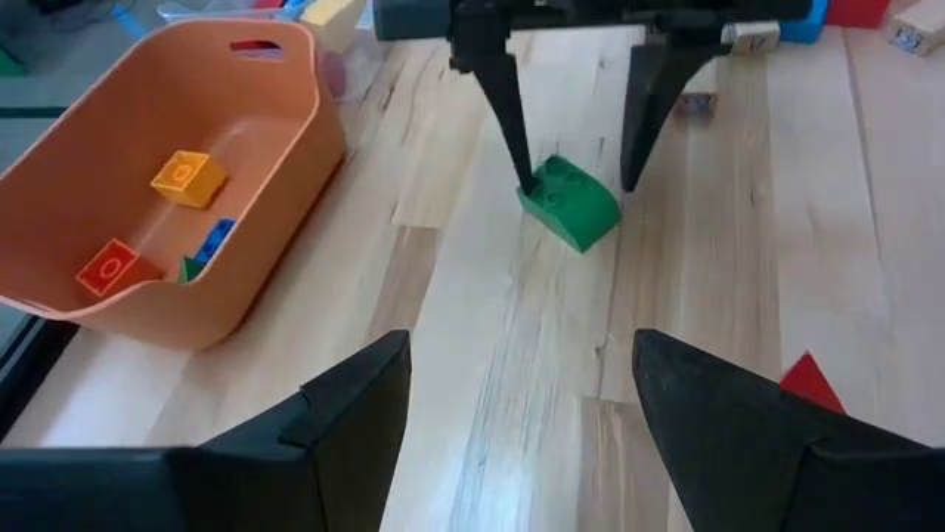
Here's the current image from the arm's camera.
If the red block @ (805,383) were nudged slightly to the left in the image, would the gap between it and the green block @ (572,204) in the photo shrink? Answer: yes
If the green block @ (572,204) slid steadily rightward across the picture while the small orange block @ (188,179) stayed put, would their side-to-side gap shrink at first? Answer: no
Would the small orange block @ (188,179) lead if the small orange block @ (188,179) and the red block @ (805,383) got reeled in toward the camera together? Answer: no
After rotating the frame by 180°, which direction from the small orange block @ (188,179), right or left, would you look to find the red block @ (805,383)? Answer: left
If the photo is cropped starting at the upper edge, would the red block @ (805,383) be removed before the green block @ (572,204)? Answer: no
